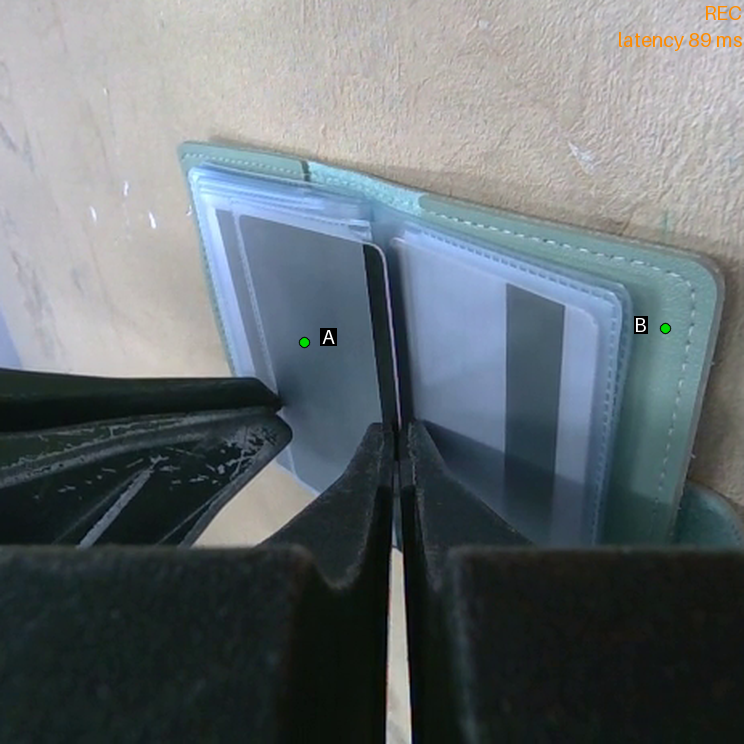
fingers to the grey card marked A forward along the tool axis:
2.6 cm
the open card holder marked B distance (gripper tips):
7.2 cm
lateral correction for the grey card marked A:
2.4 cm left
